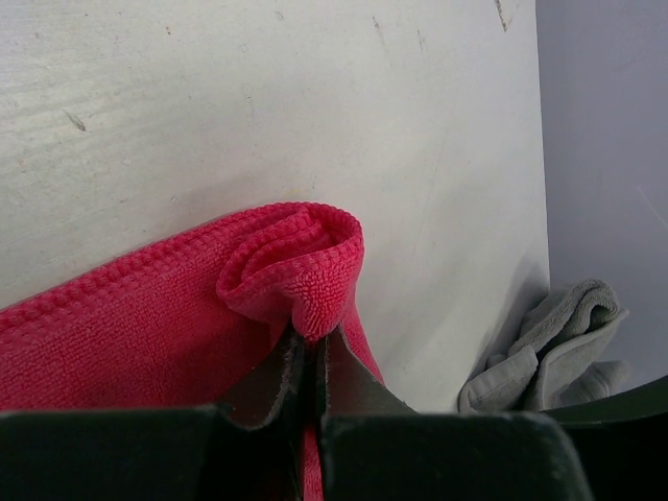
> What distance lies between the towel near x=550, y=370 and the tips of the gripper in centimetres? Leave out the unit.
29.5
